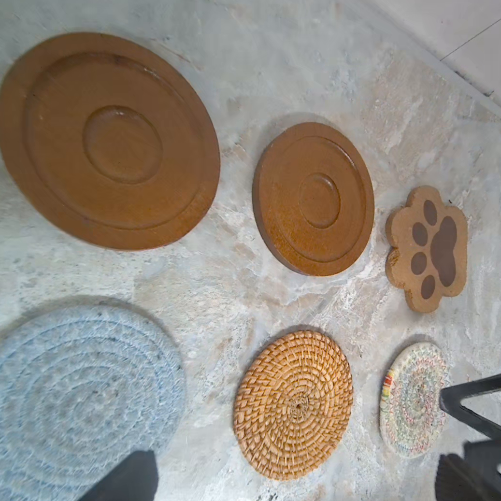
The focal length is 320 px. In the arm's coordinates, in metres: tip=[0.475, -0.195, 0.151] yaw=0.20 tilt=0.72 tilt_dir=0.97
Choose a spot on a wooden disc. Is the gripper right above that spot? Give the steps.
Wooden disc: pixel (102, 120)
Where the gripper would land: (182, 368)
Gap right in the picture ≈ -0.044 m
Gap up in the picture ≈ 0.135 m
Picture right, in the arm's axes = (cos(yaw), sin(yaw)) = (cos(0.20), sin(0.20)) = (0.980, 0.199)
Picture up, in the arm's axes = (-sin(yaw), cos(yaw)) = (-0.199, 0.980)
Move = gap right * picture right + gap up * picture up = -0.044 * (0.980, 0.199) + 0.135 * (-0.199, 0.980) = (-0.070, 0.124) m
Goal = tip + move = (0.475, -0.195) + (-0.070, 0.124) = (0.405, -0.071) m
Distance to move = sqrt((-0.070)^2 + 0.124^2) = 0.142 m
Lined up (within 0.02 m)? 0.142 >= 0.02, so no
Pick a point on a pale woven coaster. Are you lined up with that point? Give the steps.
Pale woven coaster: pixel (292, 410)
Where the gripper would land: (182, 368)
Gap right in the picture ≈ 0.083 m
Gap up in the picture ≈ -0.041 m
Picture right, in the arm's axes = (cos(yaw), sin(yaw)) = (cos(0.20), sin(0.20)) = (0.980, 0.199)
Picture up, in the arm's axes = (-sin(yaw), cos(yaw)) = (-0.199, 0.980)
Move = gap right * picture right + gap up * picture up = 0.083 * (0.980, 0.199) + (-0.041) * (-0.199, 0.980) = (0.089, -0.024) m
Goal = tip + move = (0.475, -0.195) + (0.089, -0.024) = (0.564, -0.219) m
Distance to move = sqrt(0.089^2 + (-0.024)^2) = 0.092 m
Lined up (within 0.02 m)? 0.092 >= 0.02, so no
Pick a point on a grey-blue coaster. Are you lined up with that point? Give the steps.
Grey-blue coaster: pixel (73, 396)
Where the gripper would land: (182, 368)
Gap right in the picture ≈ -0.056 m
Gap up in the picture ≈ -0.007 m
Picture right, in the arm's axes = (cos(yaw), sin(yaw)) = (cos(0.20), sin(0.20)) = (0.980, 0.199)
Picture up, in the arm's axes = (-sin(yaw), cos(yaw)) = (-0.199, 0.980)
Move = gap right * picture right + gap up * picture up = -0.056 * (0.980, 0.199) + (-0.007) * (-0.199, 0.980) = (-0.053, -0.018) m
Goal = tip + move = (0.475, -0.195) + (-0.053, -0.018) = (0.422, -0.213) m
Distance to move = sqrt((-0.053)^2 + (-0.018)^2) = 0.056 m
Lined up (within 0.02 m)? 0.056 >= 0.02, so no
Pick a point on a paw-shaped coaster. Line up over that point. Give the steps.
Paw-shaped coaster: pixel (427, 229)
Where the gripper would land: (182, 368)
Gap right in the picture ≈ 0.236 m
Gap up in the picture ≈ 0.102 m
Picture right, in the arm's axes = (cos(yaw), sin(yaw)) = (cos(0.20), sin(0.20)) = (0.980, 0.199)
Picture up, in the arm's axes = (-sin(yaw), cos(yaw)) = (-0.199, 0.980)
Move = gap right * picture right + gap up * picture up = 0.236 * (0.980, 0.199) + 0.102 * (-0.199, 0.980) = (0.211, 0.147) m
Goal = tip + move = (0.475, -0.195) + (0.211, 0.147) = (0.686, -0.048) m
Distance to move = sqrt(0.211^2 + 0.147^2) = 0.257 m
Lined up to begin with (within 0.02 m)? 0.257 >= 0.02, so no
